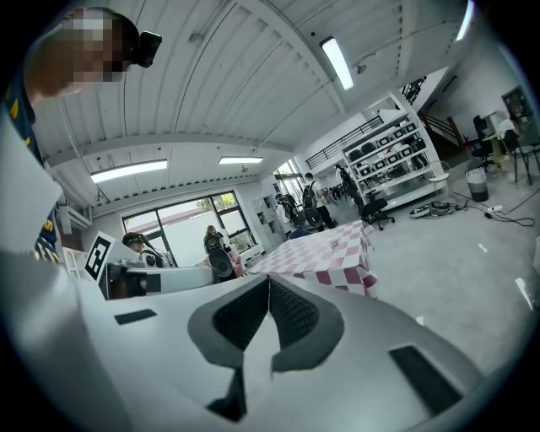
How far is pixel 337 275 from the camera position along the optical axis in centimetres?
50.1

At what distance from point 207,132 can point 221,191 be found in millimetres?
2581

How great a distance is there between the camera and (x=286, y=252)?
3.429 ft

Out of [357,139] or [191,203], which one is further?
[191,203]

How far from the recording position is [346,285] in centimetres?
47.9

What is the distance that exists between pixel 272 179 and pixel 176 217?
4227mm

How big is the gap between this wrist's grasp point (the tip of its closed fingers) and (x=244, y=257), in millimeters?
3973

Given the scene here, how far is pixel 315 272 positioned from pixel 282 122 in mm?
3056

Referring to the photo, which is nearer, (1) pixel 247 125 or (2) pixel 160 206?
(1) pixel 247 125

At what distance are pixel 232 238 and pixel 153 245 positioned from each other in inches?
95.48

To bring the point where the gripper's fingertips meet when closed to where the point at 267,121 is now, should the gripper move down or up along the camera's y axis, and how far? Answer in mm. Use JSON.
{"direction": "up", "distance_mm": 2002}

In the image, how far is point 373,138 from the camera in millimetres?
2315

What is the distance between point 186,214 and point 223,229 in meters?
1.288

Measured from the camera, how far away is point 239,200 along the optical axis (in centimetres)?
467.6

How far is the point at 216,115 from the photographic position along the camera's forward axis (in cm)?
165.9

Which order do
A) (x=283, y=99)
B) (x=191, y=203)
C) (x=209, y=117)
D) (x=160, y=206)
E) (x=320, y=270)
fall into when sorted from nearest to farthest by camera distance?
(x=320, y=270)
(x=209, y=117)
(x=283, y=99)
(x=160, y=206)
(x=191, y=203)

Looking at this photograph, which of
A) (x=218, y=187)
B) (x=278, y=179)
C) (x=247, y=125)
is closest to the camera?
(x=247, y=125)

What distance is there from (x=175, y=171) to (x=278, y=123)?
2596mm

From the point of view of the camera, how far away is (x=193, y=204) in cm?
372.0

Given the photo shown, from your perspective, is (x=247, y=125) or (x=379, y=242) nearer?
(x=379, y=242)

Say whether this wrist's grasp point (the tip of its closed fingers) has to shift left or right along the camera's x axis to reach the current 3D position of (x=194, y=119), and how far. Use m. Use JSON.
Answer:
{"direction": "left", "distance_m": 1.160}

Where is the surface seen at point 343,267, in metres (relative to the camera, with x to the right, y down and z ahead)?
(0.319, 0.237, 0.480)

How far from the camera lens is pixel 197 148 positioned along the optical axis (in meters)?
2.195

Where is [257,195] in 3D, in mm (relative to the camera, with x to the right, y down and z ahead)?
(-507, -734, 5156)

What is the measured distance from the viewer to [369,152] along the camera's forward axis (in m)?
2.303

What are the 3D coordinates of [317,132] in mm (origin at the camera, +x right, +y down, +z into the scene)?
(1430, -2418, 3319)

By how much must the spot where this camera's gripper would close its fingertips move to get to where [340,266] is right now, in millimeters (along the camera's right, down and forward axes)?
(322, 185, 397)
